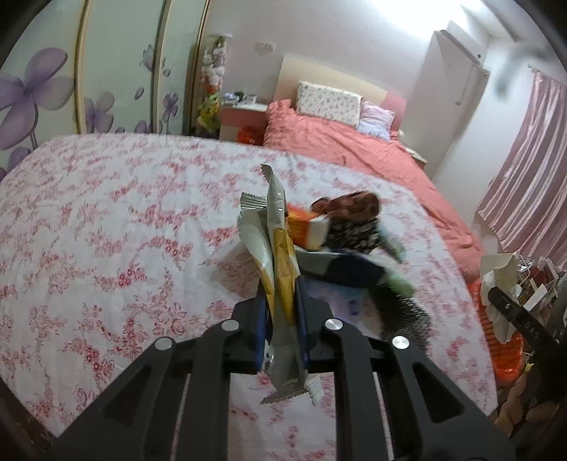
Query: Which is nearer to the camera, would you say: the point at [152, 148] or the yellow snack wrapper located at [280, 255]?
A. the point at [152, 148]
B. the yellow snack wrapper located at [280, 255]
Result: B
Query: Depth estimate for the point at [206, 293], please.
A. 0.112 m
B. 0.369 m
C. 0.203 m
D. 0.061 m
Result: C
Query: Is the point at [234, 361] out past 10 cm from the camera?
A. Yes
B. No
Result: B
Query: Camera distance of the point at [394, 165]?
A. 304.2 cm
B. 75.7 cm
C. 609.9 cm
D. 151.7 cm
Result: D
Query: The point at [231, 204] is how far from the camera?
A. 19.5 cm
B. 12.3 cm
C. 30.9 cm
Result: C
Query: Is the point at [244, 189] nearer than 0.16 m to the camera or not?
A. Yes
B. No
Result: B
